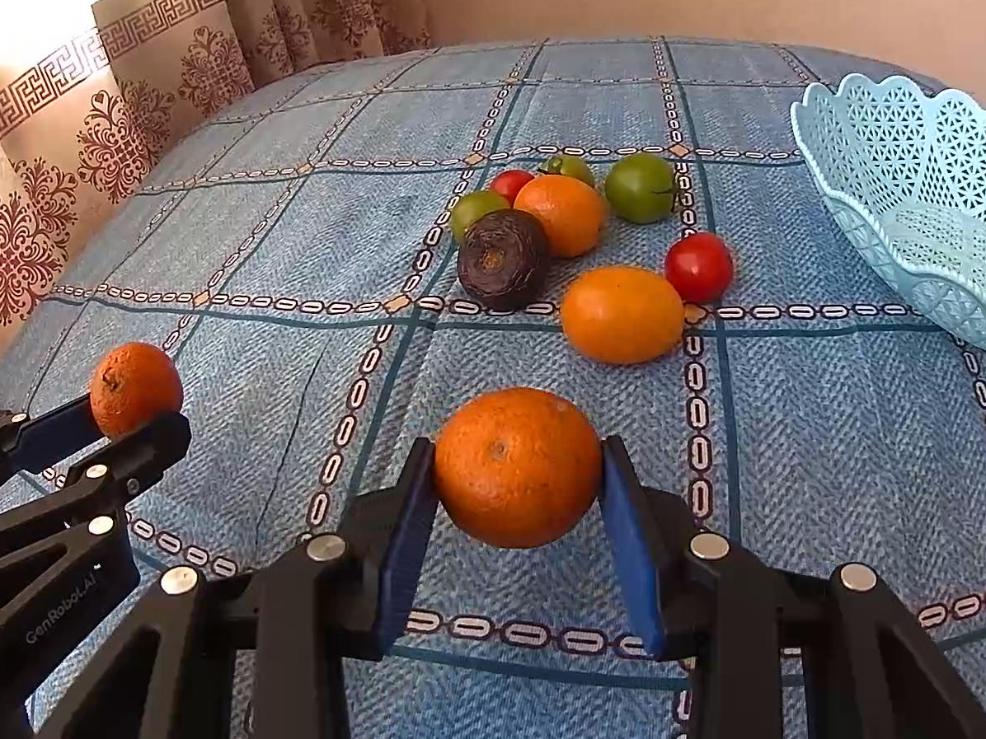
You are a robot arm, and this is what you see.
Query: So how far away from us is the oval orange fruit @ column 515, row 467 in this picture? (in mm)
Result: The camera is 102 mm from the oval orange fruit @ column 515, row 467.
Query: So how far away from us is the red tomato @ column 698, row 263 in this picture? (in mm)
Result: The camera is 190 mm from the red tomato @ column 698, row 263.
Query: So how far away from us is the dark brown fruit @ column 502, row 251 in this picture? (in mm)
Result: The camera is 204 mm from the dark brown fruit @ column 502, row 251.
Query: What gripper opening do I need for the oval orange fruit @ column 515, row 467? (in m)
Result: It's about 0.037 m across.
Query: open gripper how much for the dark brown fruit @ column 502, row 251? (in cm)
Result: About 3.8 cm.
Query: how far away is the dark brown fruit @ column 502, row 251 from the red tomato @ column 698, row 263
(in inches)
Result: Around 3.1 in, point to point.
